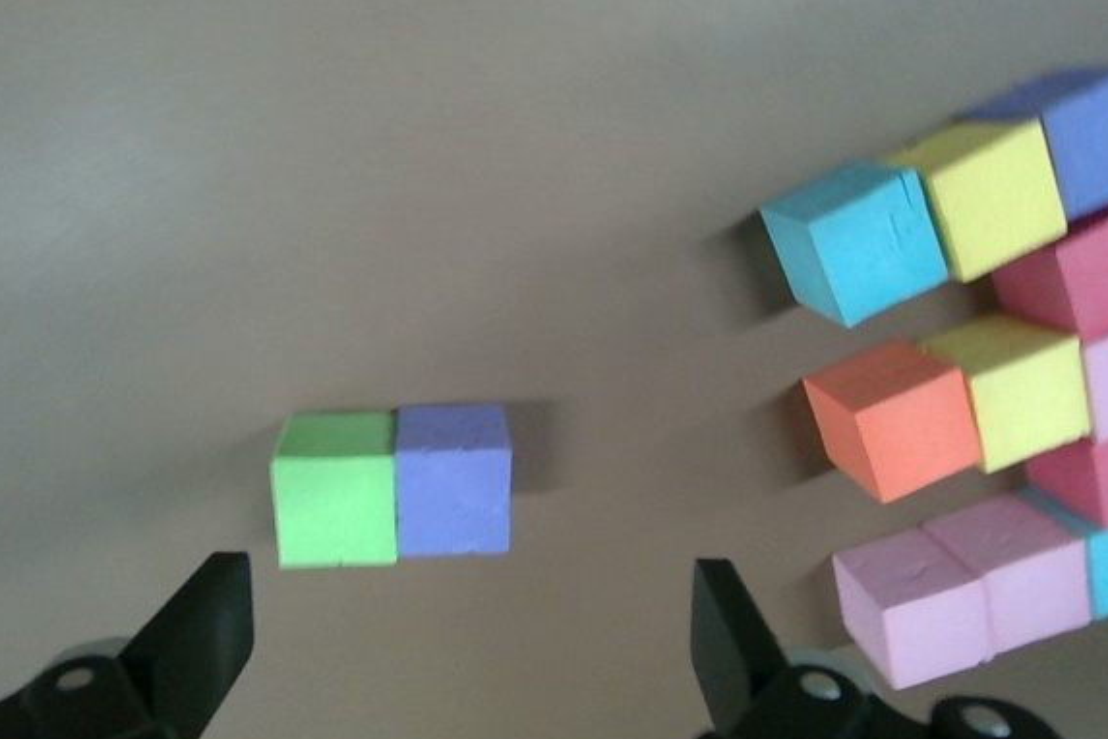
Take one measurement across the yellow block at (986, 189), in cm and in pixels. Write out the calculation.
Real size ≈ 6.3 cm
Opposite edges: (935, 215), (1049, 158)
Apparent size = √((1049 - 935)² + (215 - 158)²) = 127 px
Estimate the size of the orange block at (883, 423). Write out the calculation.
Real size ≈ 8.5 cm
Opposite edges: (825, 449), (965, 388)
Apparent size = √((965 - 825)² + (449 - 388)²) = 153 px
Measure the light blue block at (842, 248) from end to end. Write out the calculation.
Real size ≈ 7.8 cm
Opposite edges: (785, 275), (927, 209)
Apparent size = √((927 - 785)² + (275 - 209)²) = 157 px
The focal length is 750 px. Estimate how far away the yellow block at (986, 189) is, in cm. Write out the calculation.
Depth = focal length · real size / apparent size = 750 · 6.3 / 127 = 37.2 cm
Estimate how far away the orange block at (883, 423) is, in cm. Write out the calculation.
Depth = focal length · real size / apparent size = 750 · 8.5 / 153 = 41.7 cm
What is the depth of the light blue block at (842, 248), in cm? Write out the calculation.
Depth = focal length · real size / apparent size = 750 · 7.8 / 157 = 37.3 cm
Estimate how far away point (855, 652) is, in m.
0.508
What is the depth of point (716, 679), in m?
0.128
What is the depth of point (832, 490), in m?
0.473
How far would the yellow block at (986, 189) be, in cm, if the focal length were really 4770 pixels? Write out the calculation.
Depth = focal length · real size / apparent size = 4770 · 6.3 / 127 = 236.6 cm
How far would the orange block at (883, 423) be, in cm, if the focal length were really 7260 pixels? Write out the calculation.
Depth = focal length · real size / apparent size = 7260 · 8.5 / 153 = 403.3 cm
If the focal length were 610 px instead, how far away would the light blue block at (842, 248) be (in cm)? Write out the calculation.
Depth = focal length · real size / apparent size = 610 · 7.8 / 157 = 30.3 cm
